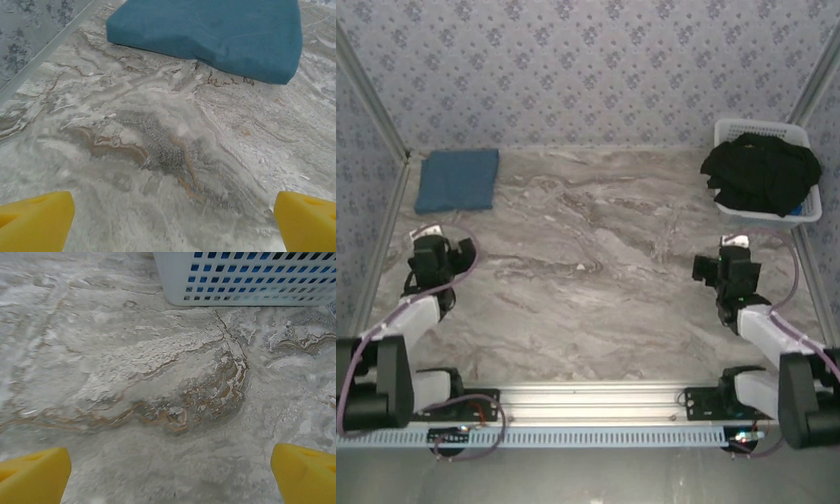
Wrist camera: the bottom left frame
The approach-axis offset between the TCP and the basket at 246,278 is 132 millimetres.
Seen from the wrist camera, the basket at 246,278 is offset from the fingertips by 69 millimetres right.
